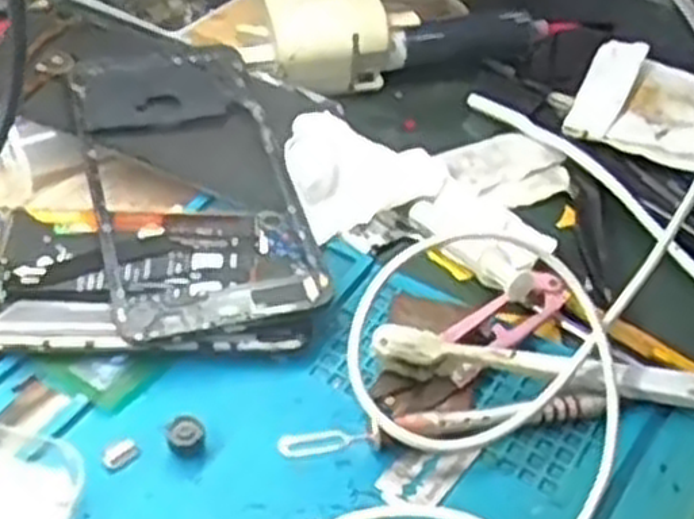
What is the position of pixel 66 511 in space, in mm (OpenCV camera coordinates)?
(-93, 84, 340)

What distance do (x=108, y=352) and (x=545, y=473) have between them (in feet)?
0.549

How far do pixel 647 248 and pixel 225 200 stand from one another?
191 mm

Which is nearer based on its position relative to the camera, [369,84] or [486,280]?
[486,280]

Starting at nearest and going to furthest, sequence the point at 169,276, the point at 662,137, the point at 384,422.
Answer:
the point at 384,422 < the point at 169,276 < the point at 662,137

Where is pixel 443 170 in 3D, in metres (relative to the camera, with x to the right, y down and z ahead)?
(0.046, -0.042, 0.480)

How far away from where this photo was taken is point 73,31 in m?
0.499

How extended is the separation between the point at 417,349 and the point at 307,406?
0.154 ft

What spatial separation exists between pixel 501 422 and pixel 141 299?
146 millimetres

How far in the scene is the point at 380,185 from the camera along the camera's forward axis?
466 mm

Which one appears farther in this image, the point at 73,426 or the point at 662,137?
the point at 662,137

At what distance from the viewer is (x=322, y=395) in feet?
1.270

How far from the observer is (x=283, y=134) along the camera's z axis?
1.539 ft

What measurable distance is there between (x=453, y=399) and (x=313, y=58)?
20.4 centimetres

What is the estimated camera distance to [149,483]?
1.157ft

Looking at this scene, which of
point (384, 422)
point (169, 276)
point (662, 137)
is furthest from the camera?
point (662, 137)

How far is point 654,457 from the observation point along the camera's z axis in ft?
1.219

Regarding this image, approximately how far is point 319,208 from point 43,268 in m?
0.123

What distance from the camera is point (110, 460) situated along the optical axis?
358 mm

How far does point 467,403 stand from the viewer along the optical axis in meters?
0.388

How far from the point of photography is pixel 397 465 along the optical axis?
363 millimetres

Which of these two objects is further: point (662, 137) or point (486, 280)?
point (662, 137)

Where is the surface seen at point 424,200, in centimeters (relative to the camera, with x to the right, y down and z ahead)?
(3.5, -2.7, 46.0)
